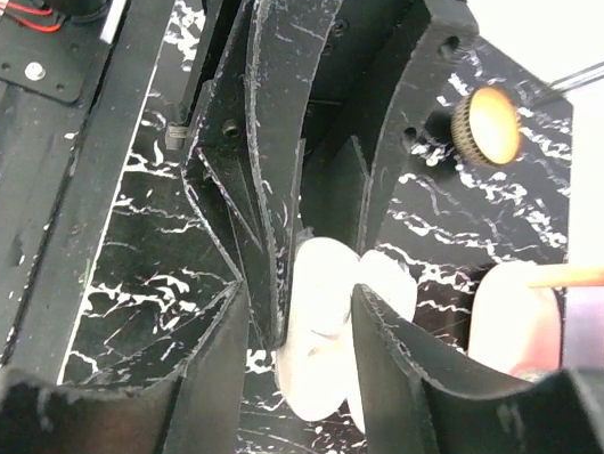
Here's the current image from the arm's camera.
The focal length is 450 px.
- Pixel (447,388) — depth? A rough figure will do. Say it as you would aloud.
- Six centimetres
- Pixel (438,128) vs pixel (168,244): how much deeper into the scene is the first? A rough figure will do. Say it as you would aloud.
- Twenty-one centimetres
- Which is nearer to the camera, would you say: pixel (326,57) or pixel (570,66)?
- Pixel (326,57)
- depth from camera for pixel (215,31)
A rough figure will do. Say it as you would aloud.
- Fourteen centimetres
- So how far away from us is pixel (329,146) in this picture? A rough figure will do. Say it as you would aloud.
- Eighteen centimetres
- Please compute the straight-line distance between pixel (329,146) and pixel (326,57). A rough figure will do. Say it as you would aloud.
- Four centimetres
